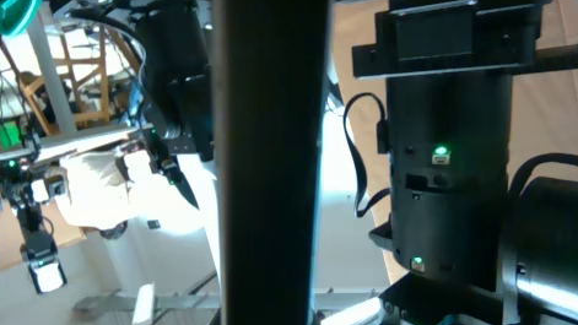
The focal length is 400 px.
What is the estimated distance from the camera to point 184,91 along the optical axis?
14.13 inches

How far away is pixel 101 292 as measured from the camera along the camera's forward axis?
4812mm

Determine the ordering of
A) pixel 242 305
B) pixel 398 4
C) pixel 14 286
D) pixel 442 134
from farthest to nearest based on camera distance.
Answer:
pixel 14 286
pixel 442 134
pixel 398 4
pixel 242 305

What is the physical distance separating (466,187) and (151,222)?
4739mm

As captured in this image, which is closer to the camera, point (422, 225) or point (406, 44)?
point (406, 44)

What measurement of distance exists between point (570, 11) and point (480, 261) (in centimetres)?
68.8

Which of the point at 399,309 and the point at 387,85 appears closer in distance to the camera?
the point at 387,85

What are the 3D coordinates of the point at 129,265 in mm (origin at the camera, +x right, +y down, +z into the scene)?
(-2061, 1331, 4989)

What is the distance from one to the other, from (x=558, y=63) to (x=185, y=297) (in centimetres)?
487.6

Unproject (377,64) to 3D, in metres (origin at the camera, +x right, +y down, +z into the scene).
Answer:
(0.035, -0.040, 0.165)

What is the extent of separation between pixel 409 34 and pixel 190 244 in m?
4.61

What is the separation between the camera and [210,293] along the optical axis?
4548 mm

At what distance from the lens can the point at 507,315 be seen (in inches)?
7.57

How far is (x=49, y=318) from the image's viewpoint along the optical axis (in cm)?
417.3

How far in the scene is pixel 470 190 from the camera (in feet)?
0.61

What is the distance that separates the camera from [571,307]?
0.551ft

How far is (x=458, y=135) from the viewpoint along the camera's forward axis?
17.9 centimetres

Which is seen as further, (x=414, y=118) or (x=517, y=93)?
(x=517, y=93)

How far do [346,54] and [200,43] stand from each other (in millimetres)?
536

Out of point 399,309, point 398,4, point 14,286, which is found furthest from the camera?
point 14,286

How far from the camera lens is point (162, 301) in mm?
4640

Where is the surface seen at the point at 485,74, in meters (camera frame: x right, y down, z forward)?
(0.081, -0.036, 0.170)

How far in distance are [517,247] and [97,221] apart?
216.2 cm
